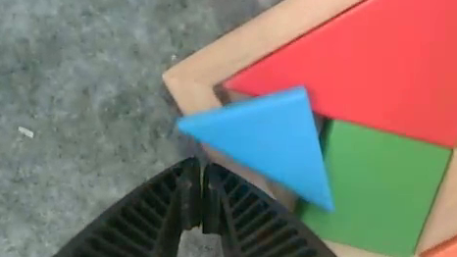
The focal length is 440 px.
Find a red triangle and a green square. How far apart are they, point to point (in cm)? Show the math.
Red triangle: pixel (402, 55), depth ≈ 12.0 cm
Green square: pixel (378, 186), depth ≈ 12.6 cm
Gap in the image plane ≈ 3.7 cm
Depth gap = 12.6 − 12.0 = 0.6 cm
Straight-line distance = √(gap in the image plane² + depth gap²) = √(3.7² + 0.6²) = 3.7 cm
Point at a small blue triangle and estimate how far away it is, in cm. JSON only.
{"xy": [270, 143], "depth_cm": 11.7}
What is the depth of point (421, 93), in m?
0.122
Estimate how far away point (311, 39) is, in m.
0.119
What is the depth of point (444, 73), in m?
0.122
